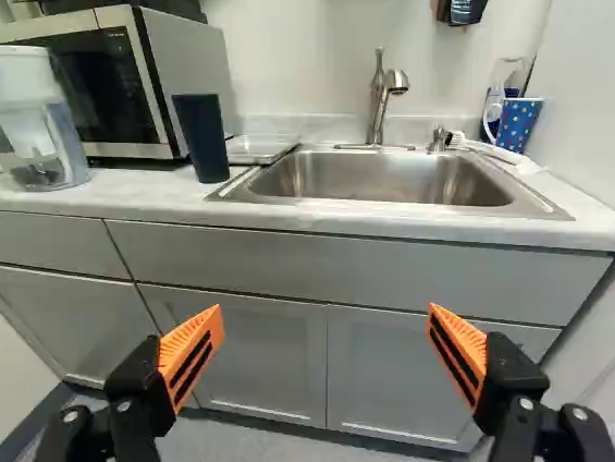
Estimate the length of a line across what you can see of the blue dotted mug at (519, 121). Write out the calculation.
Physical span ≈ 8.4 cm
Edge pixels: (502, 116), (533, 126)
Span in the image = sqrt((533 - 502)^2 + (126 - 116)^2) = 33 px
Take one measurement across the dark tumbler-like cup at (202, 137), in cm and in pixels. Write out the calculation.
Physical span ≈ 7.5 cm
Edge pixels: (186, 140), (223, 134)
Span in the image = sqrt((223 - 186)^2 + (140 - 134)^2) = 37 px
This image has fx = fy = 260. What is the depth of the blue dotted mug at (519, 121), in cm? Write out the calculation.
Distance = focal length * physical span / span in the image = 260 * 8.4 / 33 = 66.2 cm
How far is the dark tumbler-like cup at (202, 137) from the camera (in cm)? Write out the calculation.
Distance = focal length * physical span / span in the image = 260 * 7.5 / 37 = 52.7 cm
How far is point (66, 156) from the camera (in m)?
0.548
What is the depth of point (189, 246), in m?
0.522
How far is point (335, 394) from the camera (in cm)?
72.7
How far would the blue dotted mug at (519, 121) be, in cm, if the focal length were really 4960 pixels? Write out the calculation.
Distance = focal length * physical span / span in the image = 4960 * 8.4 / 33 = 1262.5 cm
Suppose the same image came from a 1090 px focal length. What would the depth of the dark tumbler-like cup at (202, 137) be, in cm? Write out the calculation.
Distance = focal length * physical span / span in the image = 1090 * 7.5 / 37 = 220.9 cm
